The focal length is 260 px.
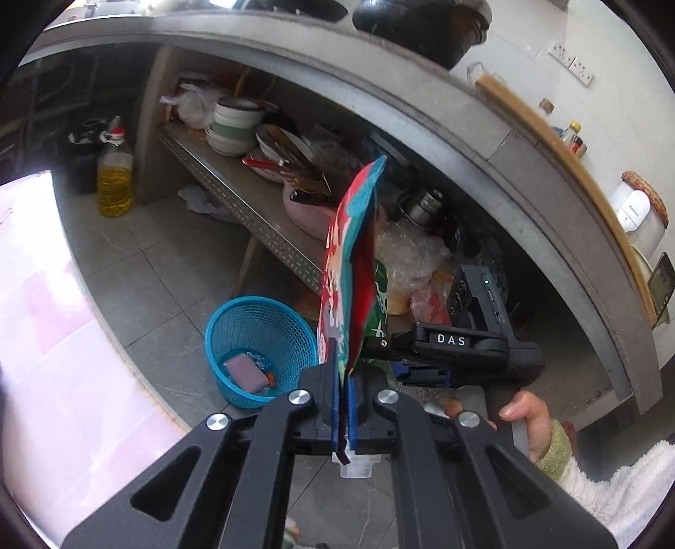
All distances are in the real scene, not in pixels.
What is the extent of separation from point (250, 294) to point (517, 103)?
0.813 meters

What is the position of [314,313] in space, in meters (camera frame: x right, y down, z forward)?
(-0.067, 0.085, 0.748)

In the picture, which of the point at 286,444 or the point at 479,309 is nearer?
the point at 286,444

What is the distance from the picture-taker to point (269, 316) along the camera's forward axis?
62.0cm

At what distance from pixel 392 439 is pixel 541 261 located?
1.177 feet

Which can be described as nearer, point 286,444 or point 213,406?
point 286,444

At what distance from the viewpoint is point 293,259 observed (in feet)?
1.808

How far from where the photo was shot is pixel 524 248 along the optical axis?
0.293 metres

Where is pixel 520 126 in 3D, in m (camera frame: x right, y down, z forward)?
(0.198, -0.171, 0.189)

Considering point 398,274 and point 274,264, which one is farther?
point 274,264

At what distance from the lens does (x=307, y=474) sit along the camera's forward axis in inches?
21.24

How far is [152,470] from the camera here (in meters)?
0.043

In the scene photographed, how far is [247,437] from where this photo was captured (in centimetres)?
6.7

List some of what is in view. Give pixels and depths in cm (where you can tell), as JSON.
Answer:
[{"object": "blue mesh bin", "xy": [261, 338]}, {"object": "low metal shelf", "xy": [236, 198], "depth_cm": 55.6}, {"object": "stone counter", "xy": [422, 110], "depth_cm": 24.1}]

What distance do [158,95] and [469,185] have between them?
922mm

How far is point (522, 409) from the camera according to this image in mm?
155

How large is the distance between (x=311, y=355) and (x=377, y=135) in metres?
0.611

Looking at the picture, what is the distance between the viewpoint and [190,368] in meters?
0.576
